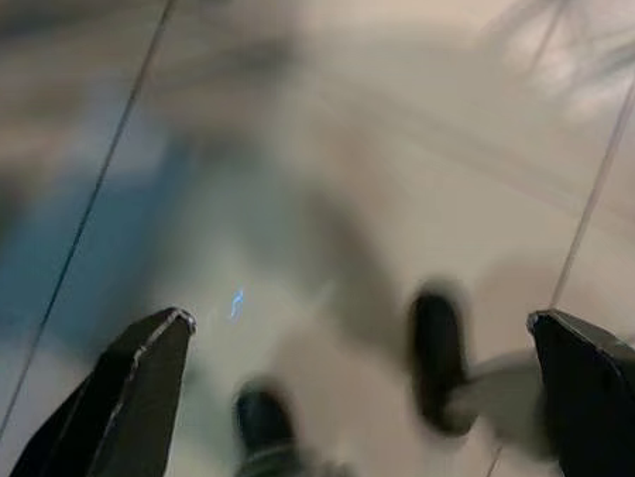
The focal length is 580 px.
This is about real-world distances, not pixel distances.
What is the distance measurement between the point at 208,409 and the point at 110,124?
33.5cm

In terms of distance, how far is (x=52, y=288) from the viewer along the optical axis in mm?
614

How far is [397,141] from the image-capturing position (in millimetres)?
674

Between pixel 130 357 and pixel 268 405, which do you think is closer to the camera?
pixel 130 357

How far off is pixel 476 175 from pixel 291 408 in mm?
348

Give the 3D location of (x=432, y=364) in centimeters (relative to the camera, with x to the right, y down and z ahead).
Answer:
(12.2, 13.4, 60.7)

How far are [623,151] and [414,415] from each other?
432 mm

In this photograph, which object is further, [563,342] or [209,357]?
[209,357]

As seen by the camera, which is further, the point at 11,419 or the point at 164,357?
the point at 11,419

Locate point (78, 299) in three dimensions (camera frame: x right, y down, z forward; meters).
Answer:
(-0.254, 0.065, 0.615)

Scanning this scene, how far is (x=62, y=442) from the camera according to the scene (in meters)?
0.07

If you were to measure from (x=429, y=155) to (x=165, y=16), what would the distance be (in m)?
0.34

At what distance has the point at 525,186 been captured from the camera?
0.70m

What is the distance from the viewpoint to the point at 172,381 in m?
0.10

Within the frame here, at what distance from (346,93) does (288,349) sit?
30.0 centimetres

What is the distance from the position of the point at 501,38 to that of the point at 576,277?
0.31 m

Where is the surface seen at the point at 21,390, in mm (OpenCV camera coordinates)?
(-307, 158, 597)

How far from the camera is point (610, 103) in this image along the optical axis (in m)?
0.73

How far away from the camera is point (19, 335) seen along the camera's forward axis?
60.7 centimetres

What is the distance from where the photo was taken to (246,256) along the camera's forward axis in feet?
2.12

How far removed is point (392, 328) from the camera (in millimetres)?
671
